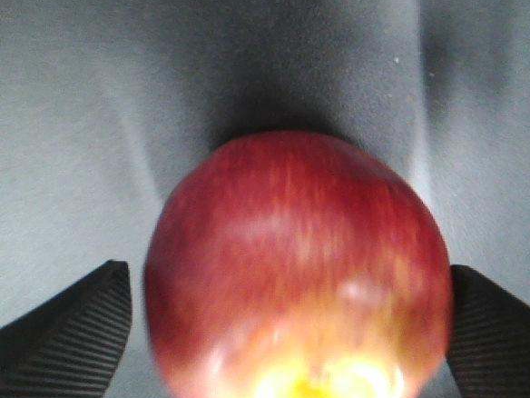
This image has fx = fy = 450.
Question: Can you tell me the distance from the gripper's fingers to the apple located at (297, 282)? (Unit: cm) Reply in plain English.
Answer: The distance separating the apple located at (297, 282) from the fingertips is 3.1 centimeters.

